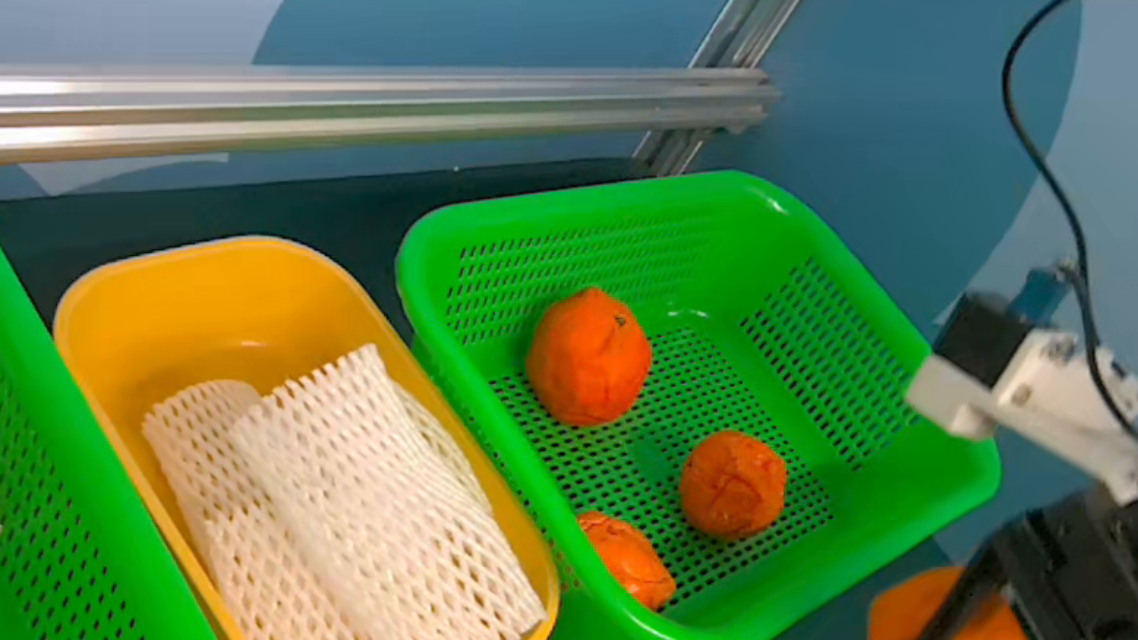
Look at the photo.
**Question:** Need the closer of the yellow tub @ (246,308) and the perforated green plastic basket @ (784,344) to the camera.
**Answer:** The yellow tub is nearer.

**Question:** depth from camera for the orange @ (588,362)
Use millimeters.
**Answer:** 557 mm, roughly.

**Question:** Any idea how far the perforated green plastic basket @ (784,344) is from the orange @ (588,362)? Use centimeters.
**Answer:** 19.3 cm or so.

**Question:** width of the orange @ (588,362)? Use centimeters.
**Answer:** About 6.9 cm across.

